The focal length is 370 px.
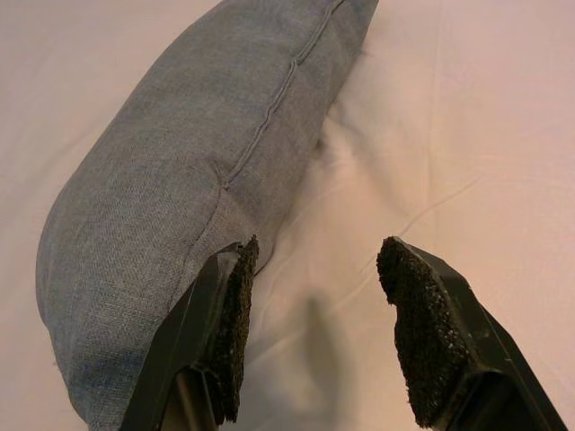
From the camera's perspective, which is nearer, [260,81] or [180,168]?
[180,168]

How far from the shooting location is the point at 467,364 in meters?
0.07

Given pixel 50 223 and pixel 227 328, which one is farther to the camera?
pixel 50 223

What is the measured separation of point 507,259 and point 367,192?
0.298 feet

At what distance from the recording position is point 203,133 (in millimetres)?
191

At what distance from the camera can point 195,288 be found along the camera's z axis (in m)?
0.08

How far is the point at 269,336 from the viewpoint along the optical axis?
0.21 meters

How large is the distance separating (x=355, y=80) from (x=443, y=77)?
0.07 m

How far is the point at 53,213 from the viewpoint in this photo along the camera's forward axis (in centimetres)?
20.0

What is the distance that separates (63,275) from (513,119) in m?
0.30

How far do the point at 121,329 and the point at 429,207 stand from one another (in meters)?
0.19

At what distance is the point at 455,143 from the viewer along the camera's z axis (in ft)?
0.84

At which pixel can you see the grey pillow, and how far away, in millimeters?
(198,171), 174 millimeters

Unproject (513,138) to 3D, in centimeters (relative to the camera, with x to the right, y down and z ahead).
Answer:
(16.0, -5.1, 25.7)

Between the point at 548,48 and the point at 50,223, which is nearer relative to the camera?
the point at 50,223

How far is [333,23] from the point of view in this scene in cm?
28.3

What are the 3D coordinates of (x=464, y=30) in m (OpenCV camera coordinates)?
(0.155, -0.157, 0.318)

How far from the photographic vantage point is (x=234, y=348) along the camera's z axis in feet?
0.25
